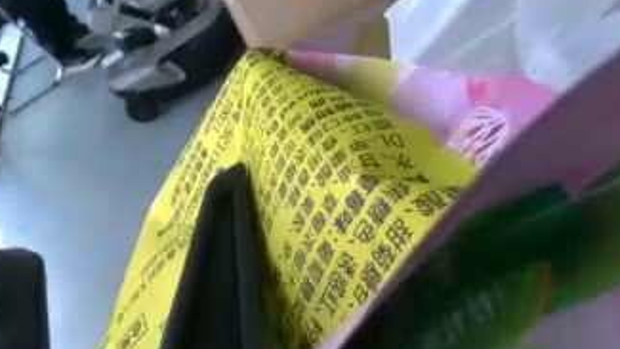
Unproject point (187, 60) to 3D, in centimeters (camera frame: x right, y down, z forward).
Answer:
(-46.0, -42.6, 233.4)

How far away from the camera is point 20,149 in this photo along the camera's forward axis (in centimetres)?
271.7

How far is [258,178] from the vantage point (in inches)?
4.53

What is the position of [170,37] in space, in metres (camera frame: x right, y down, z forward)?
(-0.533, -0.521, 2.375)

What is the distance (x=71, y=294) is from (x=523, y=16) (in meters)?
1.675

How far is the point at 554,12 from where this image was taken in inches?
21.35

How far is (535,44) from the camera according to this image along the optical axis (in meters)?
0.580

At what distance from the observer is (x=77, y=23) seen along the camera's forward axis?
2935mm

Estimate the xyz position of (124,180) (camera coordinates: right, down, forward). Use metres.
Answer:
(-0.678, 0.019, 2.226)

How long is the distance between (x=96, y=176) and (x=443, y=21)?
2036 mm

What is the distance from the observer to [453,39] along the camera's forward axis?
1.855ft

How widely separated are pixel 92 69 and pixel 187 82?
0.951 metres

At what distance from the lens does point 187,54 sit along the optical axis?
7.630 ft

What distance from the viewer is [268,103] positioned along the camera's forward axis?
0.424ft

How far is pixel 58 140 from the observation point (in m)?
2.652
